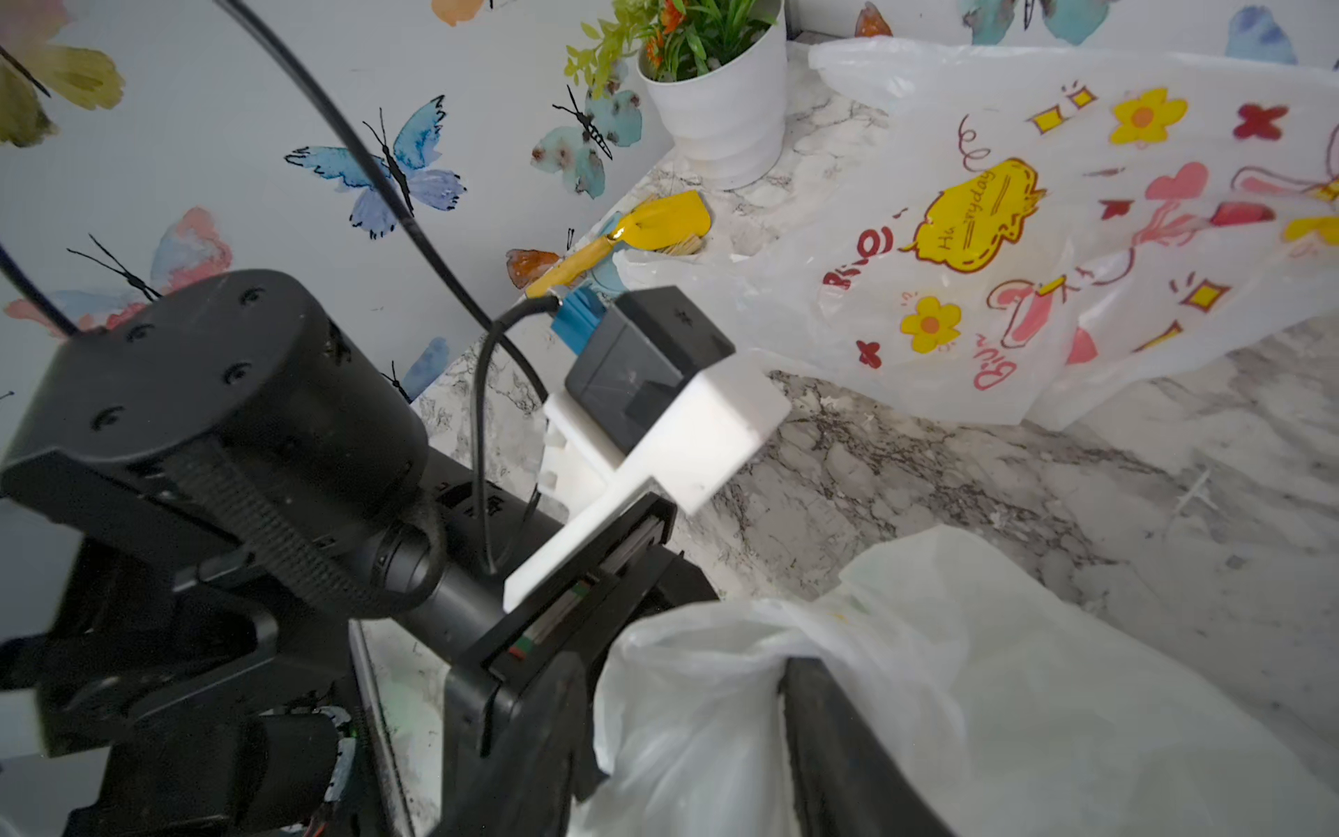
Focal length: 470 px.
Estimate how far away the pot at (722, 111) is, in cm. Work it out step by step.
True size ≈ 10.7 cm
Edge pixels: (666, 129), (785, 79)
Size in pixels = sqrt((785 - 666)^2 + (129 - 79)^2) = 129 px
Distance from the camera = focal length * true size / size in pixels = 470 * 10.7 / 129 = 39.0 cm
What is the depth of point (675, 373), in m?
0.095
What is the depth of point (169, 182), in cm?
36.5
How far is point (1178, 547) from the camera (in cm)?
23.5
